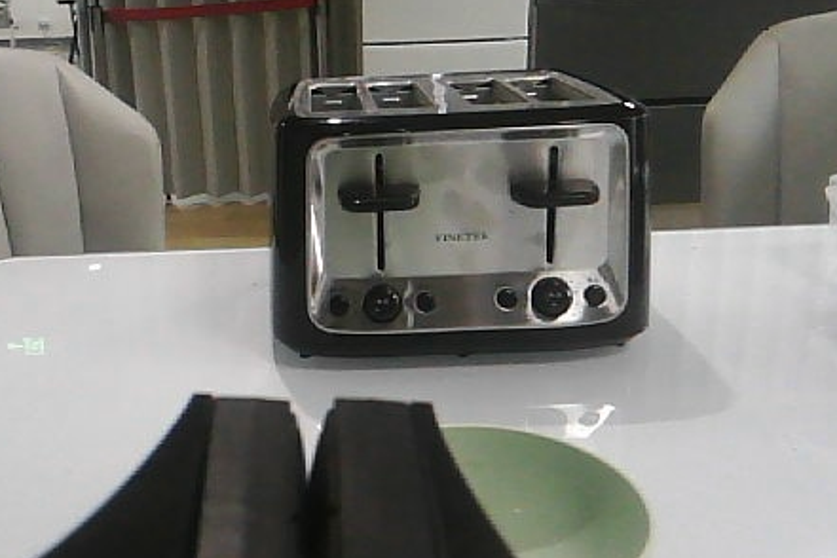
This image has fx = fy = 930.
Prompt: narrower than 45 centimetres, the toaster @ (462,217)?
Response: yes

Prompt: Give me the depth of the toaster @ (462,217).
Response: The camera is 0.627 metres from the toaster @ (462,217).

